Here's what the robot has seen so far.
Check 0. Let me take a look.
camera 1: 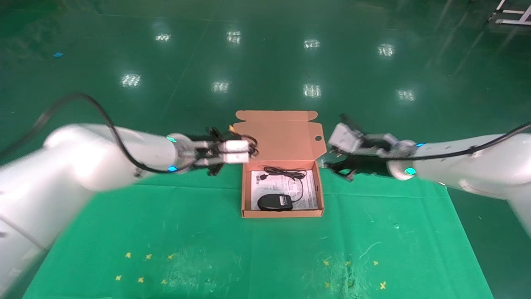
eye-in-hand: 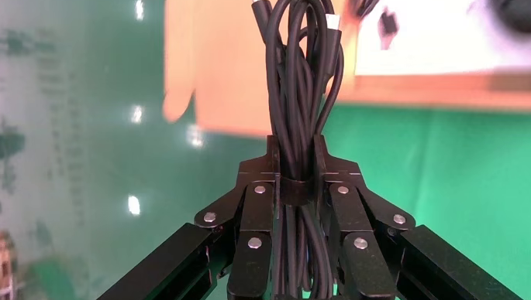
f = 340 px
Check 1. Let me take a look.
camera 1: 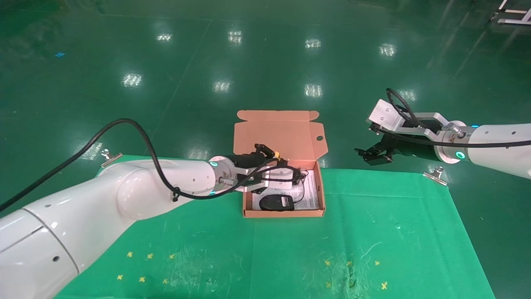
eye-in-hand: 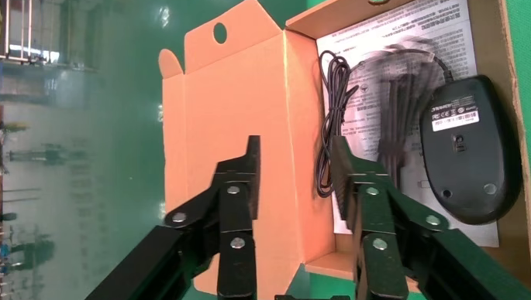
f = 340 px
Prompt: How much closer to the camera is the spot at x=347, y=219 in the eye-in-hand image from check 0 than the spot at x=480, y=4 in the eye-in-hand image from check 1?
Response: 5.9 inches

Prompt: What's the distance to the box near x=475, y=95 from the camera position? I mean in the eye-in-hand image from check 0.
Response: 10.6 inches

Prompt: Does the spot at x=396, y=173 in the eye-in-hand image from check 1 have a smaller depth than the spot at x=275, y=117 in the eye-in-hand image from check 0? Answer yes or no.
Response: no

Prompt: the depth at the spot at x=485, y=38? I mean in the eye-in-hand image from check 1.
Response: 9.9 inches

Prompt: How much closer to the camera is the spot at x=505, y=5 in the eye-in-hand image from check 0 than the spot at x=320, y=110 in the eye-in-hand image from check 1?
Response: 4.6 inches

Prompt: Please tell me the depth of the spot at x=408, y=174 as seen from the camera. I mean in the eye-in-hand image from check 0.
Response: 12.9 inches

